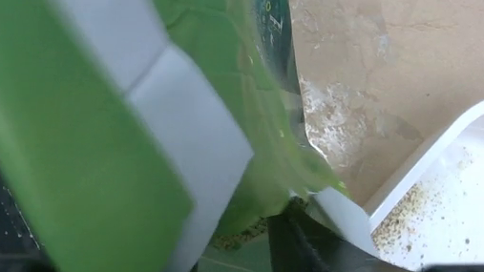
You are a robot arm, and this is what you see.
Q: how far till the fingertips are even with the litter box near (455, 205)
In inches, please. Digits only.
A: 3.5
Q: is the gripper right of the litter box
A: No
